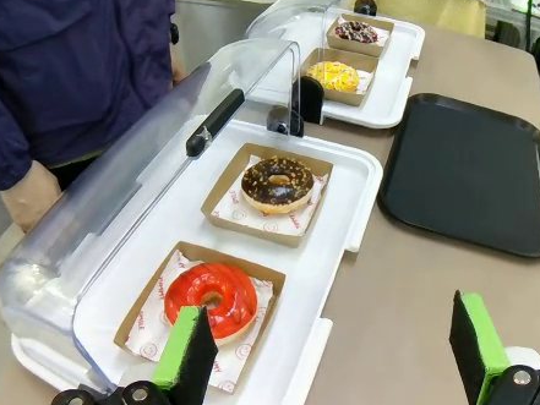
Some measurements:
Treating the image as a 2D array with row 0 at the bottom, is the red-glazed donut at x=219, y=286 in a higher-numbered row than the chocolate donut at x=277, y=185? no
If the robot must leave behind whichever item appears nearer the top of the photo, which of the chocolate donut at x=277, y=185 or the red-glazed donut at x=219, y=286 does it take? the red-glazed donut
